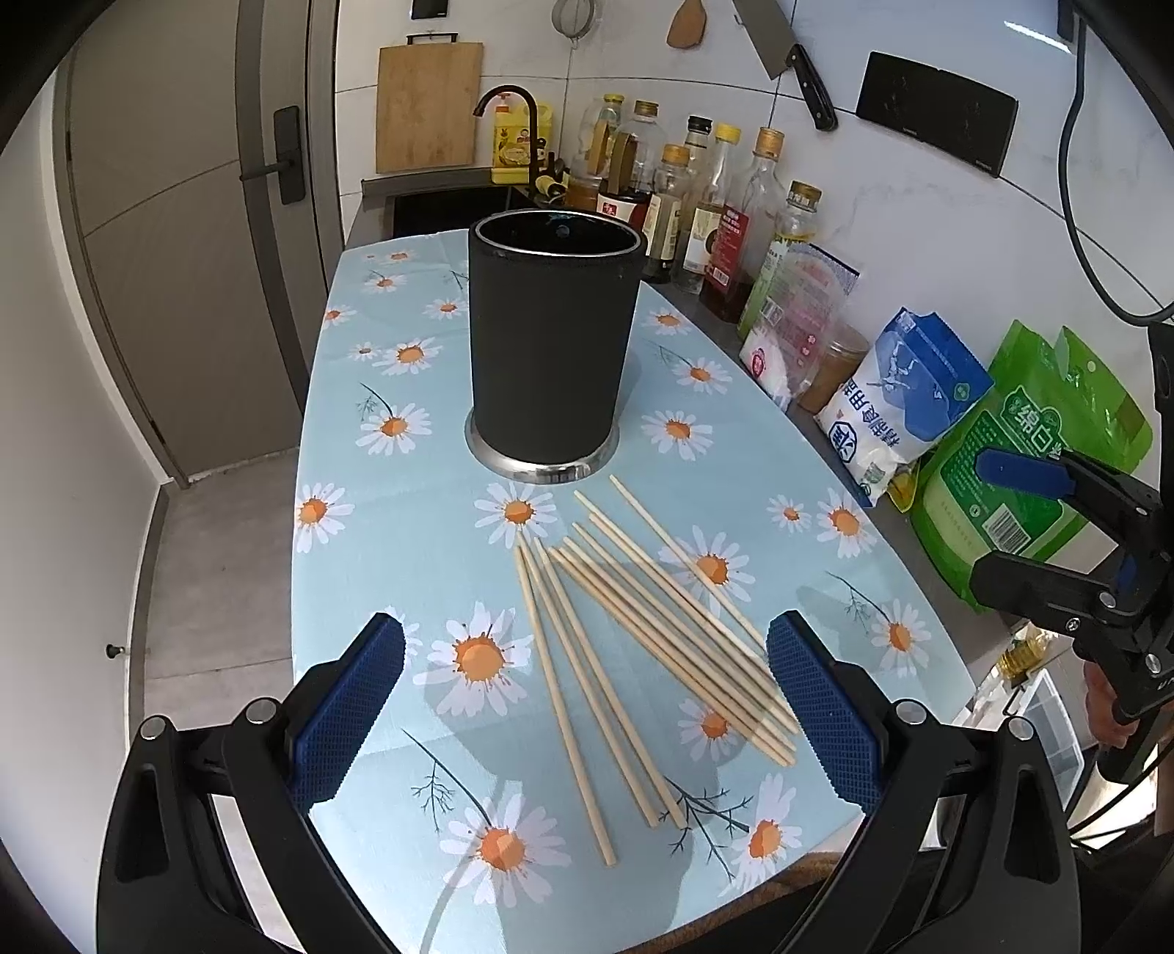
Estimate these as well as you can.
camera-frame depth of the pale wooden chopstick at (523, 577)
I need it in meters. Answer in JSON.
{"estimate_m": 0.265}
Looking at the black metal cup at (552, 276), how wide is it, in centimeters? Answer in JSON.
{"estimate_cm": 9.6}
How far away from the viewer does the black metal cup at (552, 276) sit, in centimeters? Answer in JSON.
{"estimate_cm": 21.0}
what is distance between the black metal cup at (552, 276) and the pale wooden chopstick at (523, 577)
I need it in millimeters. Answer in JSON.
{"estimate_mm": 170}
